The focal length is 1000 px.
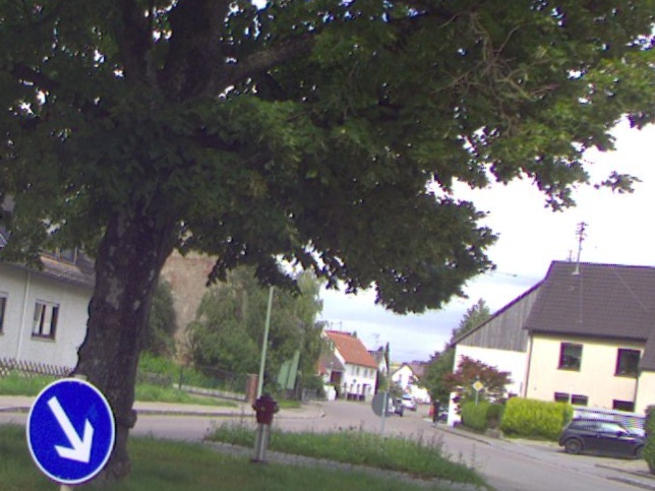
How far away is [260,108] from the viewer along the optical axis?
25.1 ft

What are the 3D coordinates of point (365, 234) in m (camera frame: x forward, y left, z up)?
(9.23, -0.31, 0.09)

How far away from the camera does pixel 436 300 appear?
12.7 meters

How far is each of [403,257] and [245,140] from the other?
1848 millimetres

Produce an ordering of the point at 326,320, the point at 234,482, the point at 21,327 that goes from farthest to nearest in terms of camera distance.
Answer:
the point at 326,320 > the point at 21,327 > the point at 234,482

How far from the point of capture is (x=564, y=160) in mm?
7372

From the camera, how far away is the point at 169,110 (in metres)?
8.22

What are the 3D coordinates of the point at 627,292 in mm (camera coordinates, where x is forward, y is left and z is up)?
(52913, -14002, -2296)

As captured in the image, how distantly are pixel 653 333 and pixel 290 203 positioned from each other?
142 feet

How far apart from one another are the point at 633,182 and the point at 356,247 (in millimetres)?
2177

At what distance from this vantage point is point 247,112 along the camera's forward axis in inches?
297

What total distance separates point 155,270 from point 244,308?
4545 centimetres

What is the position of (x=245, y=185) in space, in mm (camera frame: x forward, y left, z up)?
(7800, 639, 444)

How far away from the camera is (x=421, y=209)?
8746 millimetres

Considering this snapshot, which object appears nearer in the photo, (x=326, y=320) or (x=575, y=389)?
(x=575, y=389)

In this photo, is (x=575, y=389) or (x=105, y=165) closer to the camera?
(x=105, y=165)

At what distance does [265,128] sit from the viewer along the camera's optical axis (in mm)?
7781

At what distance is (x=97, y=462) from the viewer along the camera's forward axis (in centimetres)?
562

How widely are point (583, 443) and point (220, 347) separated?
609 inches

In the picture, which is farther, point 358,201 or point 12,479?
point 358,201

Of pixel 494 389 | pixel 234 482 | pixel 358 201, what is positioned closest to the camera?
pixel 358 201

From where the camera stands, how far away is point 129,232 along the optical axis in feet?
27.0

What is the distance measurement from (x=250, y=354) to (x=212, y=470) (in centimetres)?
3483
